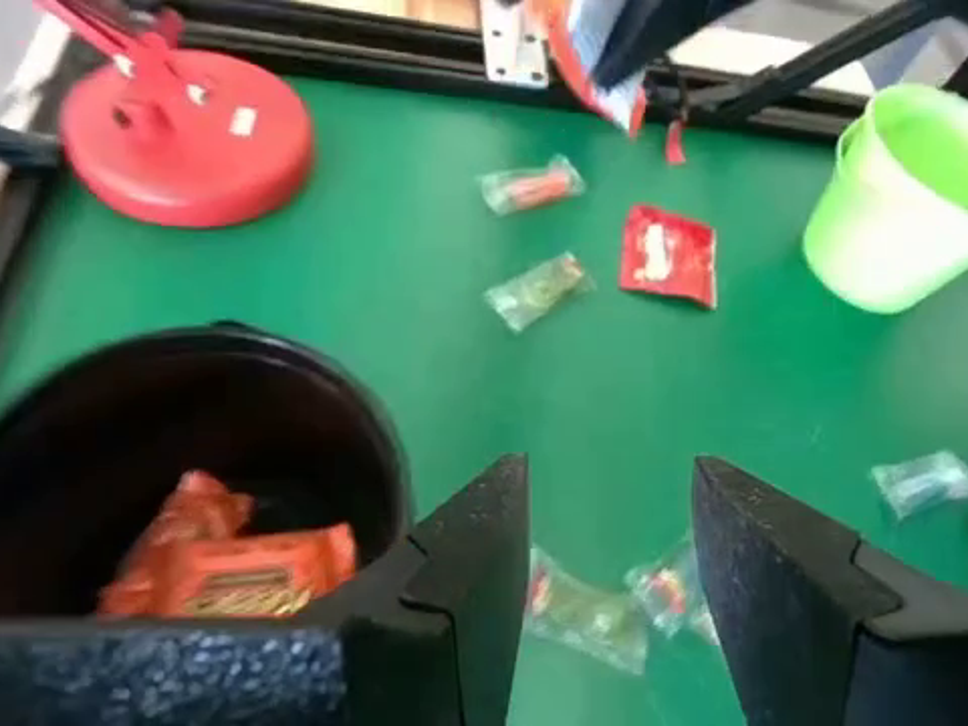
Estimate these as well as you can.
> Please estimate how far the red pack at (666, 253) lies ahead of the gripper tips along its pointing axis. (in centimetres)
39.5
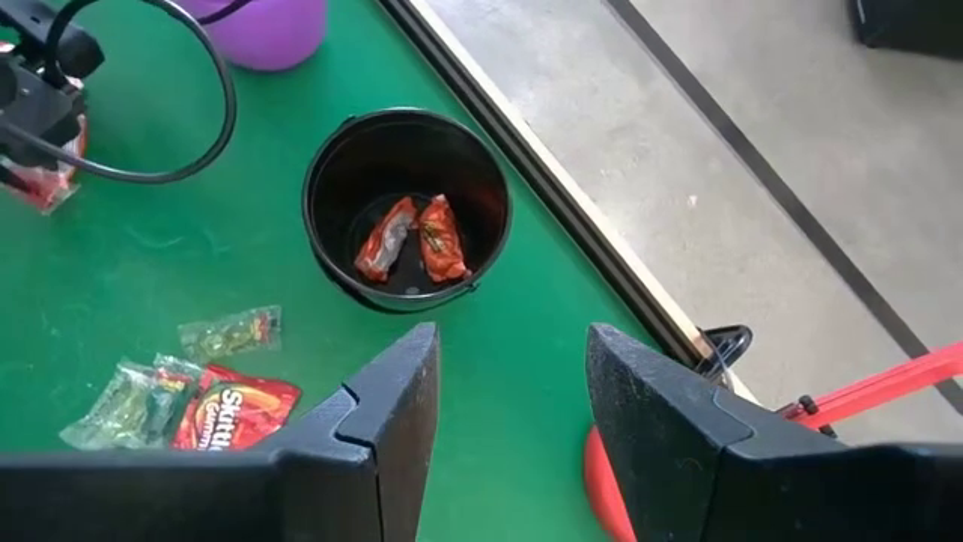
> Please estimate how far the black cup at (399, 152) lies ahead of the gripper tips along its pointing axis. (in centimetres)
31.7
